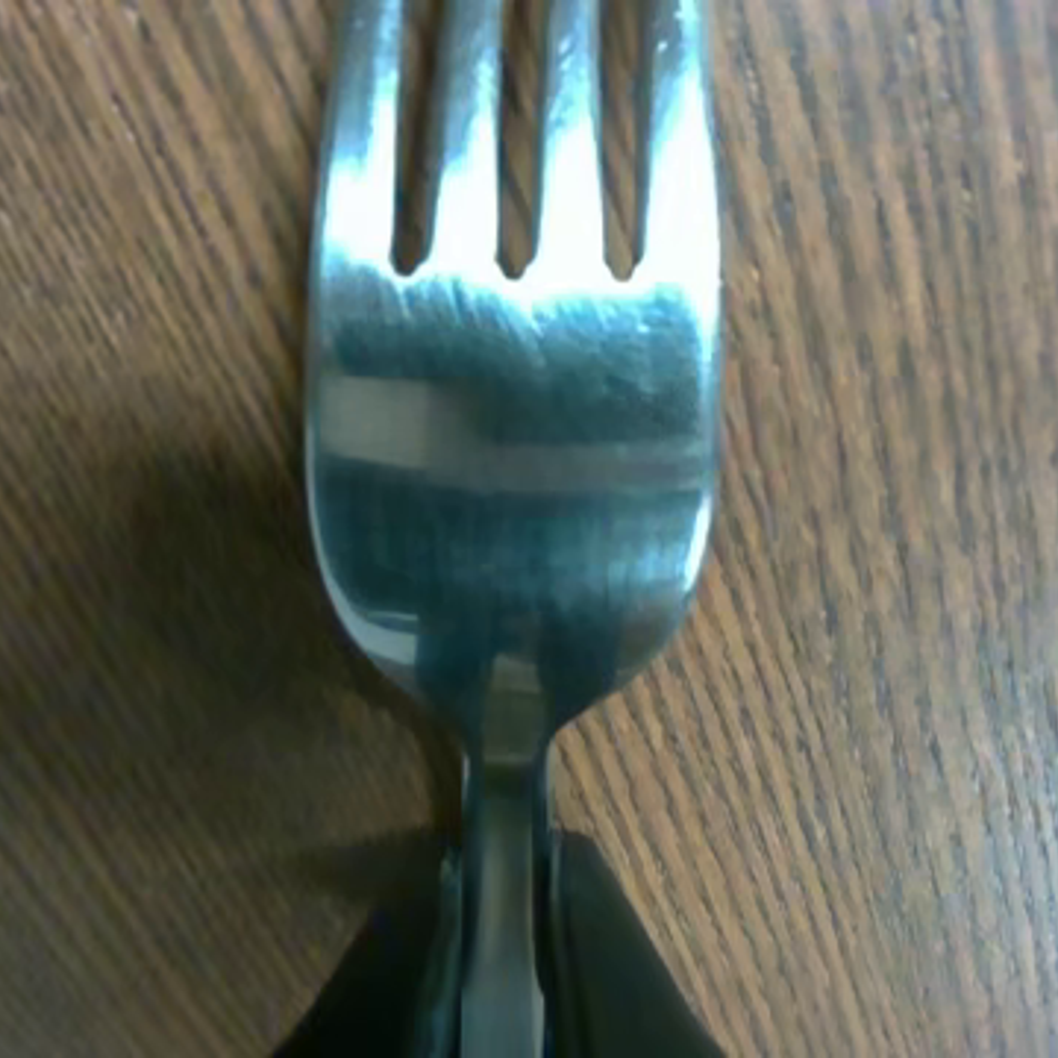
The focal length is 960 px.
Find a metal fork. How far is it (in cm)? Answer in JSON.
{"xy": [512, 395], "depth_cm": 7.3}
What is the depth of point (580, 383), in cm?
7.2
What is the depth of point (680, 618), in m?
0.08
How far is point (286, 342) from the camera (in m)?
0.08
